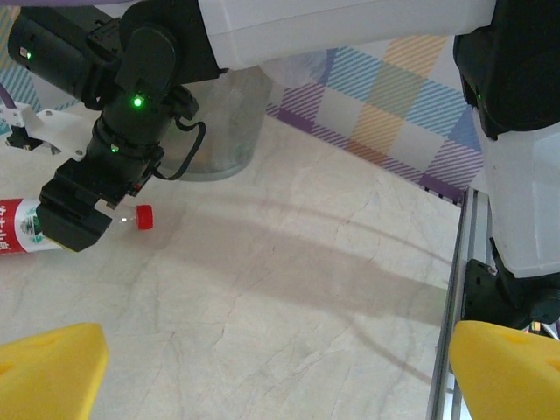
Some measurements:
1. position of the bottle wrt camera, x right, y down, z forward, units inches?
(-10.7, 1.0, 14.4)
